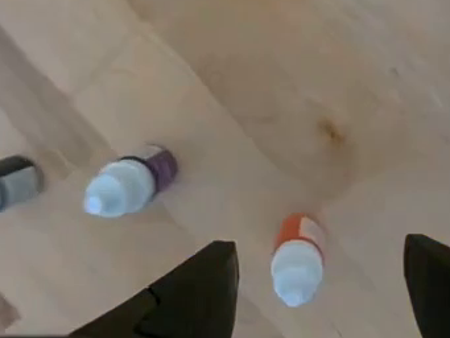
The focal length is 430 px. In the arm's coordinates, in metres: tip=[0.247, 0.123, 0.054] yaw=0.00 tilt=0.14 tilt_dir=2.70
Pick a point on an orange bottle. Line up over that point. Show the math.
Orange bottle: at (297, 259)
Spot straight below the gripper: (329, 181)
Offset right in the picture ≈ -0.008 m
Offset up in the picture ≈ -0.013 m
Picture right, in the arm's axes = (cos(yaw), sin(yaw)) = (cos(0.00), sin(0.00)) = (1.000, 0.000)
Picture up, in the arm's axes = (-sin(yaw), cos(yaw)) = (0.000, 1.000)
Move = offset right * picture right + offset up * picture up = -0.008 * (1.000, 0.000) + (-0.013) * (0.000, 1.000) = (-0.008, -0.013) m
Target = tip + move = (0.247, 0.123) + (-0.008, -0.013) = (0.239, 0.110) m
Distance to move = sqrt((-0.008)^2 + (-0.013)^2) = 0.015 m
Lined up before moving (within 0.02 m)? 0.015 < 0.02, so yes
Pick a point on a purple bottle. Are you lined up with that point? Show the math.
Purple bottle: at (128, 184)
Spot straight below the gripper: (329, 181)
Offset right in the picture ≈ -0.062 m
Offset up in the picture ≈ 0.009 m
Picture right, in the arm's axes = (cos(yaw), sin(yaw)) = (cos(0.00), sin(0.00)) = (1.000, 0.000)
Picture up, in the arm's axes = (-sin(yaw), cos(yaw)) = (0.000, 1.000)
Move = offset right * picture right + offset up * picture up = -0.062 * (1.000, 0.000) + 0.009 * (0.000, 1.000) = (-0.062, 0.009) m
Target = tip + move = (0.247, 0.123) + (-0.062, 0.009) = (0.185, 0.132) m
Distance to move = sqrt((-0.062)^2 + 0.009^2) = 0.063 m
Lined up (within 0.02 m)? 0.063 >= 0.02, so no
